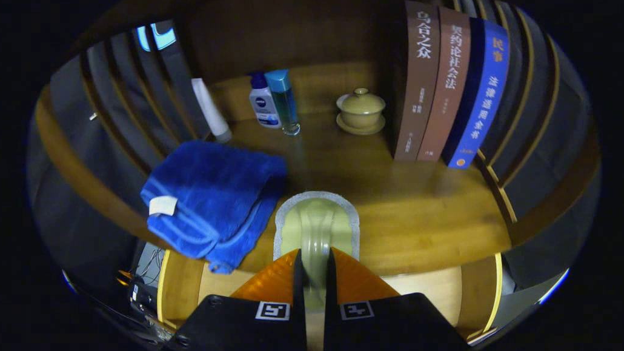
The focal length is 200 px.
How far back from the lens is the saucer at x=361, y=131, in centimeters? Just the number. 31.5
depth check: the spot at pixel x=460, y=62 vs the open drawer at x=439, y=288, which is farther open drawer at x=439, y=288
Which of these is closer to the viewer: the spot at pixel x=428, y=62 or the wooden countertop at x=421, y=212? spot at pixel x=428, y=62
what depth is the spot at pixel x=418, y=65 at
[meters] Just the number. 0.157
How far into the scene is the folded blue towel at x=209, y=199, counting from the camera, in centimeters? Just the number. 20.6
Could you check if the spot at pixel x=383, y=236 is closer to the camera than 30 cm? Yep.
